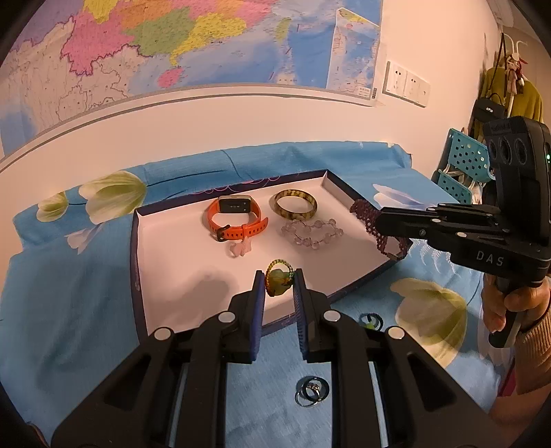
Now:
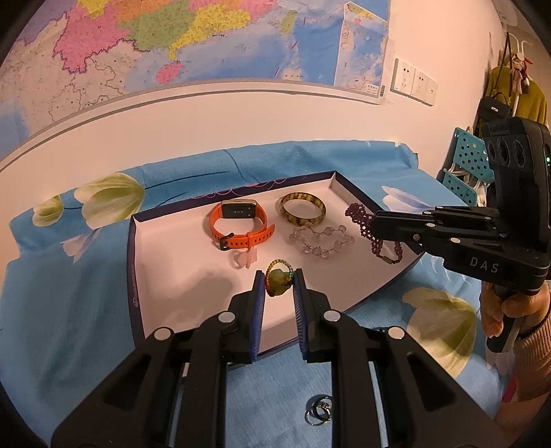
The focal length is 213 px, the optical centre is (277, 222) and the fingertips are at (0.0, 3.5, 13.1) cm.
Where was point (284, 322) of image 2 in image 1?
[275, 306]
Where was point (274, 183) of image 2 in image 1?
[269, 180]
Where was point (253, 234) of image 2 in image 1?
[248, 226]
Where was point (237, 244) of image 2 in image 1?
[233, 235]
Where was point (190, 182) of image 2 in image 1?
[190, 180]
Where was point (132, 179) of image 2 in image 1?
[135, 176]
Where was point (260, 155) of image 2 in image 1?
[256, 155]
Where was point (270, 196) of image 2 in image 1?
[265, 193]
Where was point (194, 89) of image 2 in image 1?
[194, 93]
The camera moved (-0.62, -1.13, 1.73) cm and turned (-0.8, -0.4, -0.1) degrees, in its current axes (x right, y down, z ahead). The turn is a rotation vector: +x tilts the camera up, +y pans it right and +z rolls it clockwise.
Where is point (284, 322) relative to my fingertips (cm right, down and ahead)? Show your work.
In image 1: (275, 306)
Lens distortion: too large to triangulate
Depth by eye: about 16.9 cm
Right of the camera: about 0.6 cm
Down from the camera: about 8.7 cm
Offset = (right, down, depth) - fingertips = (0.6, 8.7, 16.9) - (0.0, 3.5, 13.1) = (0.6, 5.2, 3.8) cm
Between the fingers? no
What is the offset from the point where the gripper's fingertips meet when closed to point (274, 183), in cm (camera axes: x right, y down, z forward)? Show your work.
In image 1: (269, 180)
Lens distortion: small
Without the rotation = (269, 180) rotated by (0.8, 0.4, 0.1) degrees = (271, 177)
Disparity in y = 177 - 183 = -6 px, too small to triangulate
Depth by eye: about 28.1 cm
Right of the camera = (x - centre x) * depth / focal length = (274 - 277) * 28.1 / 213 = -0.4 cm
Down from the camera = (y - centre y) * depth / focal length = (183 - 222) * 28.1 / 213 = -5.1 cm
Offset = (right, down, depth) - fingertips = (-0.4, -5.1, 28.1) - (0.0, 3.5, 13.1) = (-0.4, -8.6, 15.0) cm
Between the fingers? no
